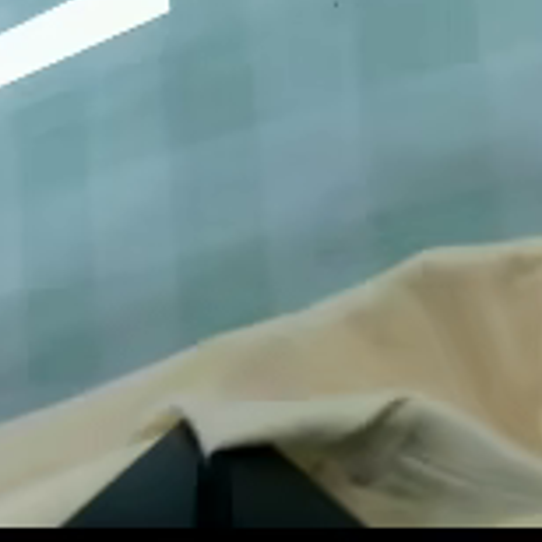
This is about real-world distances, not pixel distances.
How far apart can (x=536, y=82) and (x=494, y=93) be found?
0.01m

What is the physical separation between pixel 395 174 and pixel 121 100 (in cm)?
11.9

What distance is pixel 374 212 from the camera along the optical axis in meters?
0.26

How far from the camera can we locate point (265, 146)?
27.8 centimetres

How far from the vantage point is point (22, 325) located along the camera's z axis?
0.33m

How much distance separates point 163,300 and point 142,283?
0.49 inches

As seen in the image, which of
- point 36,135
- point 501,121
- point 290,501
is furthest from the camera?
point 36,135

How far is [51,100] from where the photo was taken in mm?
331

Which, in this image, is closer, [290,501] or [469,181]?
[290,501]

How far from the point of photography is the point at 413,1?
0.26 meters

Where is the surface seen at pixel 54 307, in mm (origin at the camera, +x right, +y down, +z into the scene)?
(-88, 15, 321)

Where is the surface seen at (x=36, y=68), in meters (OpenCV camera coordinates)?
(-0.100, -0.086, 0.337)

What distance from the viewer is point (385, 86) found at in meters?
0.26

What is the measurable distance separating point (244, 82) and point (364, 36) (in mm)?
45

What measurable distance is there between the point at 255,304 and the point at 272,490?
0.434ft

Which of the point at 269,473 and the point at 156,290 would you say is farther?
the point at 156,290

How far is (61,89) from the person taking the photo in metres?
0.33

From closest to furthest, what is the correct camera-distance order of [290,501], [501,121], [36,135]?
[290,501]
[501,121]
[36,135]

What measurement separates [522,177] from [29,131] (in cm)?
20.3

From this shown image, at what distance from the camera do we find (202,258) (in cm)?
28.7

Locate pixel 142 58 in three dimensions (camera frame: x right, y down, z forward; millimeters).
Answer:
(-49, -82, 308)

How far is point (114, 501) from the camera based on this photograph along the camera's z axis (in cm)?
13.7

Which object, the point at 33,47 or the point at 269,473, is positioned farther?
the point at 33,47
